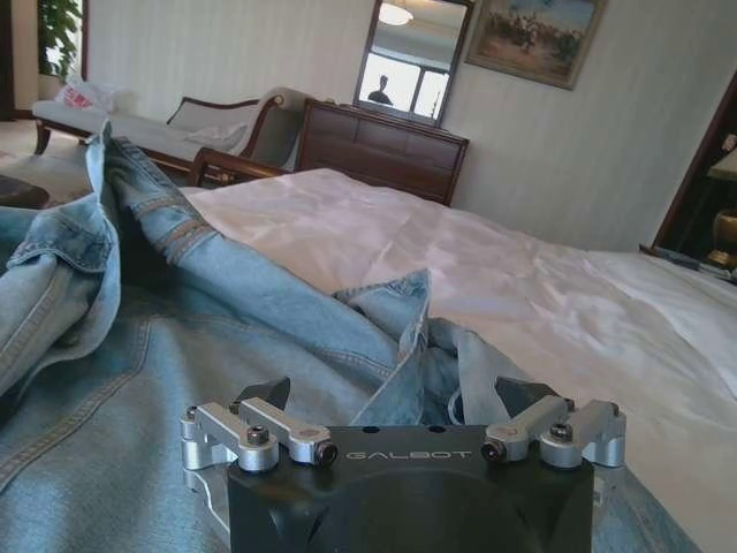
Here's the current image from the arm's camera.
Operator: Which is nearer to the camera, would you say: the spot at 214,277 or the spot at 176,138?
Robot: spot at 214,277
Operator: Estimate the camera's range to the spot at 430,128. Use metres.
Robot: 3.13
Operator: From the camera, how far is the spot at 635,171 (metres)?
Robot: 3.33
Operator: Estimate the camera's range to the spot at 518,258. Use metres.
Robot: 1.26
